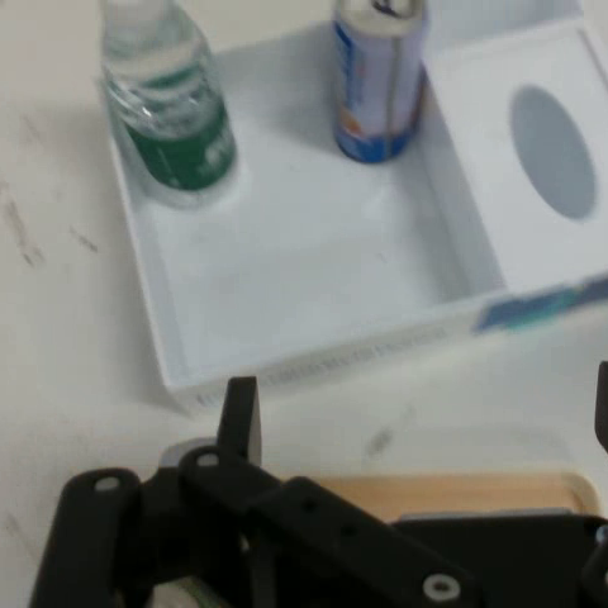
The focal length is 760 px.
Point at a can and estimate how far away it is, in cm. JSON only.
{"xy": [379, 76], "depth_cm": 43.1}
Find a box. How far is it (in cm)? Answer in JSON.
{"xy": [313, 274], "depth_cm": 50.1}
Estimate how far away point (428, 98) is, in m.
0.468
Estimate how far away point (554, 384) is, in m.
0.475
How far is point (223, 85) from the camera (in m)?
0.499
